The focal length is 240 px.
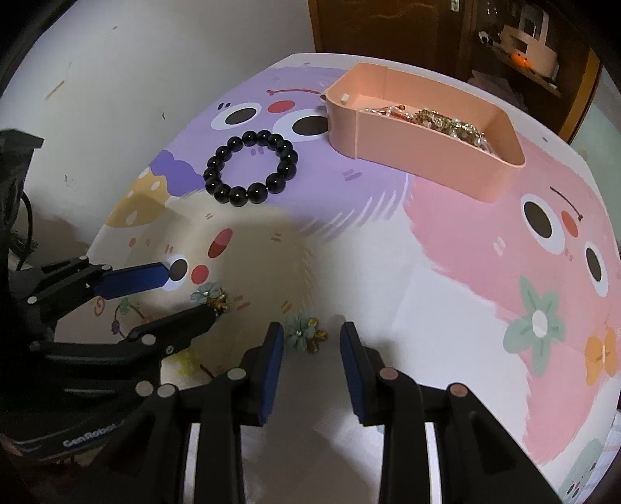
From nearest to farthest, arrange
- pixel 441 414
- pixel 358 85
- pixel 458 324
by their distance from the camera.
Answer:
1. pixel 441 414
2. pixel 458 324
3. pixel 358 85

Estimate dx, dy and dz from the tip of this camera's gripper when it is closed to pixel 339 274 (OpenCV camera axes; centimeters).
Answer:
(1.6, -3.2, 1.5)

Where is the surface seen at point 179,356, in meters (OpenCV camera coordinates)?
(-0.087, 0.059, 0.132)

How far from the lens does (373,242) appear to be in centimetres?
15.1

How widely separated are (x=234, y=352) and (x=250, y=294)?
38mm

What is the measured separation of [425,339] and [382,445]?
6.7cm

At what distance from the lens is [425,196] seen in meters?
0.161

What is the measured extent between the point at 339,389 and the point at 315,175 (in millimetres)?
154

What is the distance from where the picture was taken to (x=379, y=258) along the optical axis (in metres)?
0.145

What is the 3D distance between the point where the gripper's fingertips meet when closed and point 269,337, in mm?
32

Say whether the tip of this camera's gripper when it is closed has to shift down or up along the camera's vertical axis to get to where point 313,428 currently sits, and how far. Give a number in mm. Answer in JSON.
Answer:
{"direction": "down", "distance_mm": 53}

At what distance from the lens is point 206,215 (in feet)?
0.579

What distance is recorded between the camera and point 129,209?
0.199 metres

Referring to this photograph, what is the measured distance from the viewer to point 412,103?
0.210 meters

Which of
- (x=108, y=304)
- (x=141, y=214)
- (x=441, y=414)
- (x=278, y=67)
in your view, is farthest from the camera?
(x=278, y=67)

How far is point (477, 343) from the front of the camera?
11.5 centimetres

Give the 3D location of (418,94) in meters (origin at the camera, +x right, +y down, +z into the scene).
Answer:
(0.121, -0.195, 0.195)

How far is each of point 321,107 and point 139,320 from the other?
0.917ft

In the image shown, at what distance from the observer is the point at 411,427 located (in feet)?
0.169

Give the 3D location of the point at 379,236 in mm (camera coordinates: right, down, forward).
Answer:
(45, -20, 152)

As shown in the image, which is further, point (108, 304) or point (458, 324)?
point (108, 304)

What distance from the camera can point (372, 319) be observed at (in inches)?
5.15

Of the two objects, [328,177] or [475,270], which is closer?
[475,270]

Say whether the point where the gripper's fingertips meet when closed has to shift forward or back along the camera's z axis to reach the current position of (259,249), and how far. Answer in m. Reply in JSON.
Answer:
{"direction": "forward", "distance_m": 0.028}

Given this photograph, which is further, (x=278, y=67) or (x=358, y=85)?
(x=278, y=67)

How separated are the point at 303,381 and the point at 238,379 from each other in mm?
56

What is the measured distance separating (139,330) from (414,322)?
14.6cm
